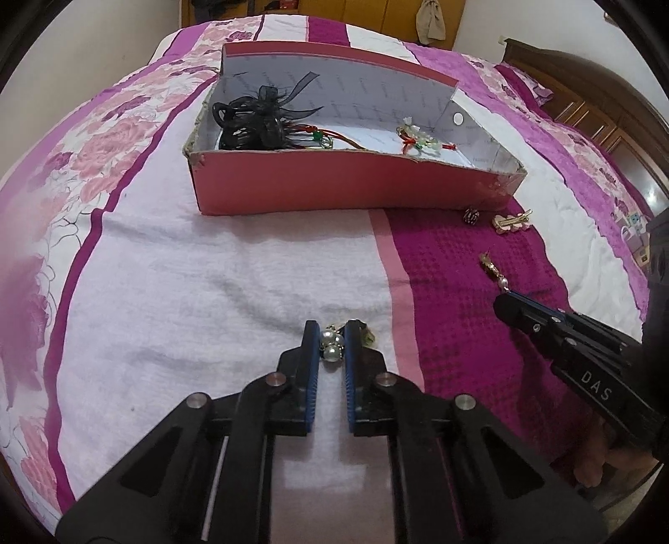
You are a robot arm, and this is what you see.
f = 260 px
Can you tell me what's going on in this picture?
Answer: A black gripper holds a small pearl-like trinket above a bed with a pink, white and purple cover, where an open box and other small accessories lie, while a second gripper holds another trinket at the right.
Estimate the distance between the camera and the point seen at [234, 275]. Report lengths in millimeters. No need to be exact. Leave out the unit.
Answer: 124
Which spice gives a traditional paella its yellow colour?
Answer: Saffron
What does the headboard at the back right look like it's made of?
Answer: It appears to be made of dark brown wood.
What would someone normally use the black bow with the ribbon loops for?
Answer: It looks like a hair accessory, normally used to decorate or hold hair.
